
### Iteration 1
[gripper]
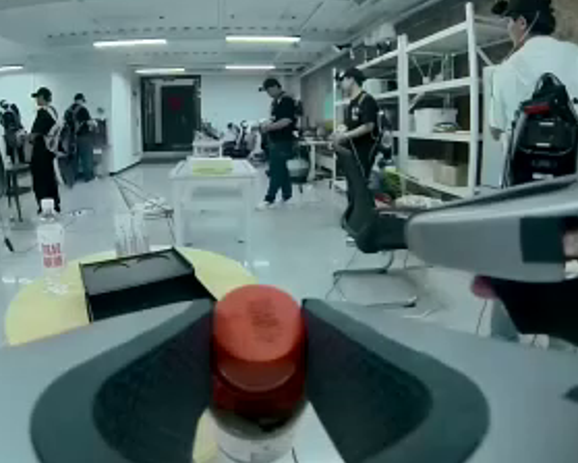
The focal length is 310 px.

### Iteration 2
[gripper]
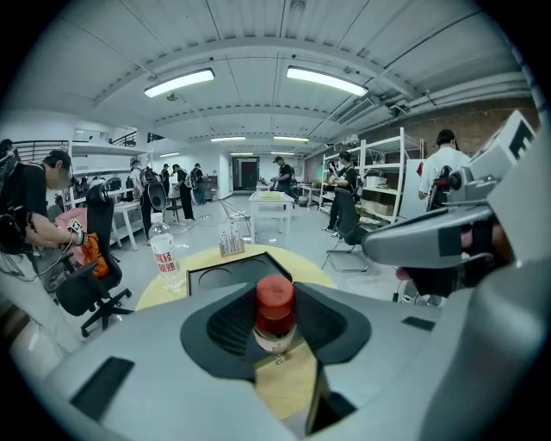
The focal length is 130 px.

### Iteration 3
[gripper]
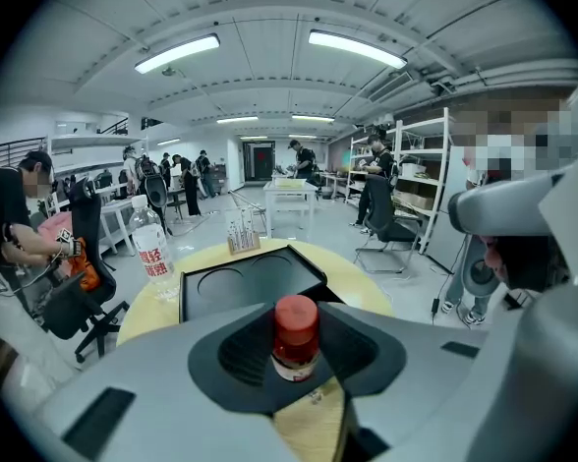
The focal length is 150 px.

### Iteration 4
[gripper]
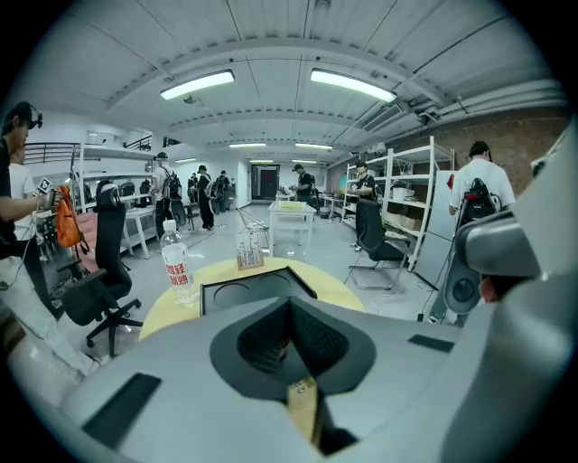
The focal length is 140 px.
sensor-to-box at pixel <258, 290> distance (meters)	0.3
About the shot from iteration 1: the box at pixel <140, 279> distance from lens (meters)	0.6
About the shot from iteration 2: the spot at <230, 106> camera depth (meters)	2.5
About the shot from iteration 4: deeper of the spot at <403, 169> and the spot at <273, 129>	spot at <273, 129>
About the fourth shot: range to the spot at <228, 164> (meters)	4.6
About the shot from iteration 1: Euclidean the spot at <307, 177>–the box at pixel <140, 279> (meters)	5.3
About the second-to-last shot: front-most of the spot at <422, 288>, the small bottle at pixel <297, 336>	small bottle at pixel <297, 336>
